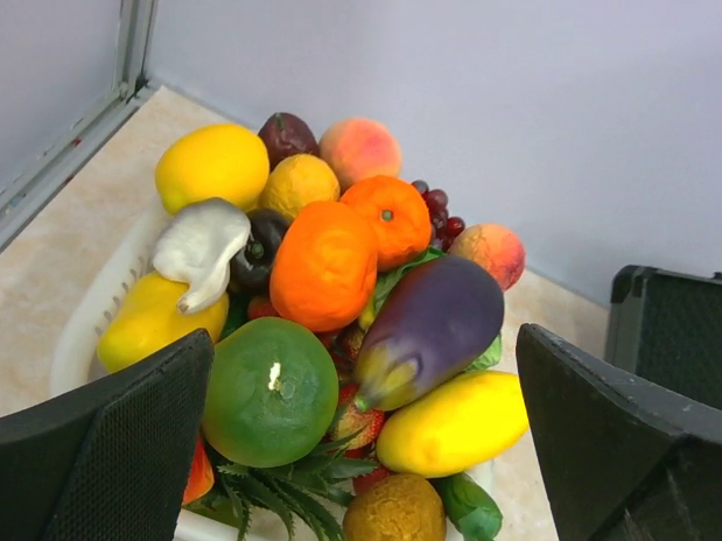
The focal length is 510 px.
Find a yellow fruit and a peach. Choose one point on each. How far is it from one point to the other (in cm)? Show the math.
Yellow fruit: pixel (212, 164), depth ≈ 33.1 cm
Peach: pixel (488, 244), depth ≈ 42.2 cm
Gap across the image ≈ 20.8 cm
Depth gap = 42.2 - 33.1 = 9.1 cm
Total distance = √(gap across the image² + depth gap²) = √(20.8² + 9.1²) = 22.7 cm
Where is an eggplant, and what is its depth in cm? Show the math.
Position in the image: (436, 325)
Opposite edges: (385, 302), (455, 373)
Size in pixels = √((455 - 385)² + (373 - 302)²) = 100 px
Physical size ≈ 6.1 cm
Depth = focal length · physical size / size in pixels = 510 · 6.1 / 100 = 31.1 cm
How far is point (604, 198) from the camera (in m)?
0.720
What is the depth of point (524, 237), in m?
0.791
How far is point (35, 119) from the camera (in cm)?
53.2
